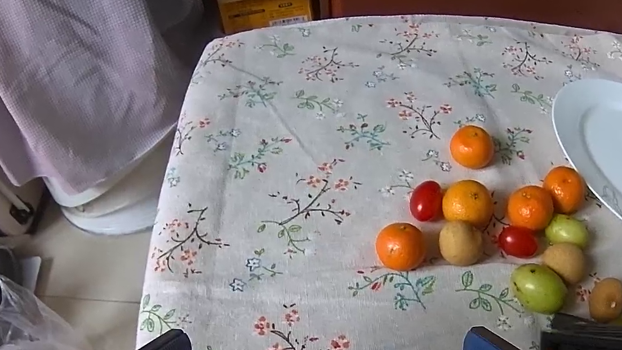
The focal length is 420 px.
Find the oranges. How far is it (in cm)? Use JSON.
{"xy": [467, 203], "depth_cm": 25.3}
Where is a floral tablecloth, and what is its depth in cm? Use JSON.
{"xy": [305, 158], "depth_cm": 31.2}
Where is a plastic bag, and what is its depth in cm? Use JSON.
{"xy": [7, 321], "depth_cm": 43.2}
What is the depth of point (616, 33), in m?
0.398
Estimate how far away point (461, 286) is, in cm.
24.7
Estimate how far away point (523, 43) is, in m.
0.381
